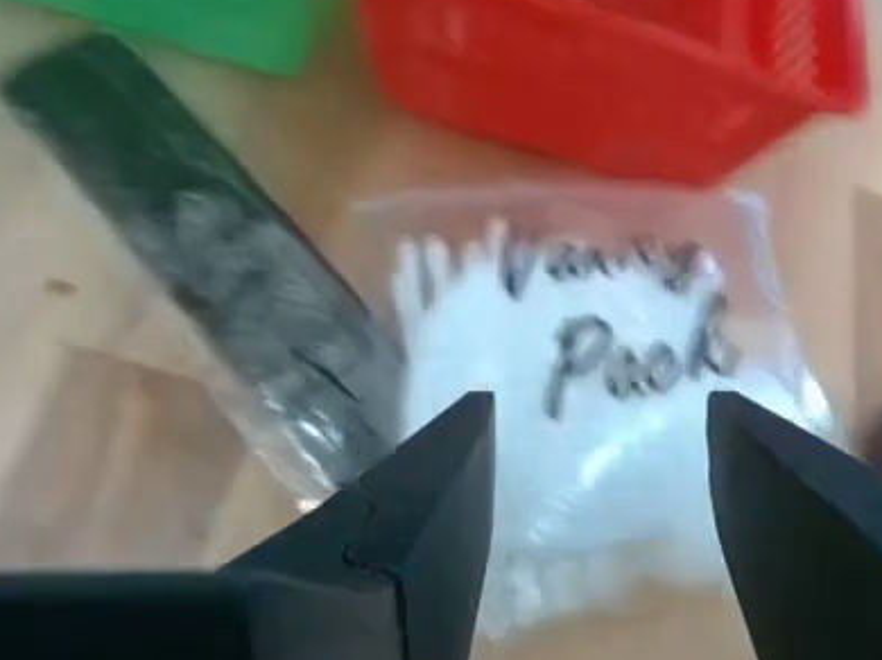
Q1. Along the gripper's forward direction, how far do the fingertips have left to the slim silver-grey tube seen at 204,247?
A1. The slim silver-grey tube seen at 204,247: 5 centimeters.

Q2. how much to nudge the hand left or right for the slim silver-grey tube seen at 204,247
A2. Roughly 8 centimeters to the left.

